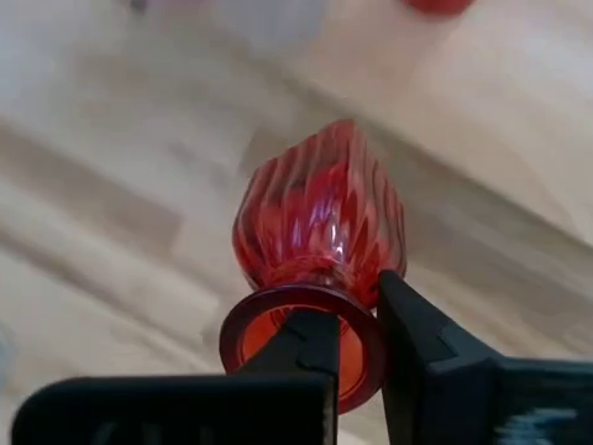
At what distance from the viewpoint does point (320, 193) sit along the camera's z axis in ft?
0.36

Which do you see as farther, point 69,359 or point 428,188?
point 69,359

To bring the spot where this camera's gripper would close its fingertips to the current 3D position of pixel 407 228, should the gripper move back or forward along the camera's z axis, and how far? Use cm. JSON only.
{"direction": "forward", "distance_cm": 16.5}

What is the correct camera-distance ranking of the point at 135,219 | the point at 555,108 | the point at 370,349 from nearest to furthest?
1. the point at 370,349
2. the point at 555,108
3. the point at 135,219

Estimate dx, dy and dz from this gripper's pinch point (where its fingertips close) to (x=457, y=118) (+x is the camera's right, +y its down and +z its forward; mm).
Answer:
(76, -78, 114)

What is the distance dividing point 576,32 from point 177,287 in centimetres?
29.6

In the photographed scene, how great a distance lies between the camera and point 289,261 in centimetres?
10.1

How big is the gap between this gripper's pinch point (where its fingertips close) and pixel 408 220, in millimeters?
177

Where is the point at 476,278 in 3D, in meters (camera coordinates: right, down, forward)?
(0.124, 0.039, 0.270)

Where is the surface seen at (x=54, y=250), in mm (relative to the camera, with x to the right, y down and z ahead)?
(-178, 21, 302)

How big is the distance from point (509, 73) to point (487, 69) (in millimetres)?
12

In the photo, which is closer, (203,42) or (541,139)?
(541,139)

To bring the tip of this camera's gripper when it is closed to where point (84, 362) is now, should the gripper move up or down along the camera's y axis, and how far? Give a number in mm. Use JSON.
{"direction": "down", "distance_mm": 86}

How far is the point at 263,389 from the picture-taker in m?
0.04

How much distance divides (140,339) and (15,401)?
111mm

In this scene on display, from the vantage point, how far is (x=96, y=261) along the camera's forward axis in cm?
29.9

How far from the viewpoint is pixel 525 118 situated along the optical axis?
21.8 centimetres

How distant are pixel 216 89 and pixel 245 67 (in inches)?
0.99

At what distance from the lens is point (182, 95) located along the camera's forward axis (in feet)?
0.94

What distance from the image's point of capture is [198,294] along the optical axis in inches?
11.50

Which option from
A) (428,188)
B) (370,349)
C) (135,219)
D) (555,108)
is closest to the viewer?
(370,349)

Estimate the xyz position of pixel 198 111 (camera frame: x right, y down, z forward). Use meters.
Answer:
(-0.069, -0.078, 0.285)

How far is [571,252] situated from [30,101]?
1.302ft

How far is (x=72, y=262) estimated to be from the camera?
0.30 meters

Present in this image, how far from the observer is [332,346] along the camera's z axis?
6.6 cm

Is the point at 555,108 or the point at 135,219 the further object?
the point at 135,219

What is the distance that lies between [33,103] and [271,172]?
25.8 cm
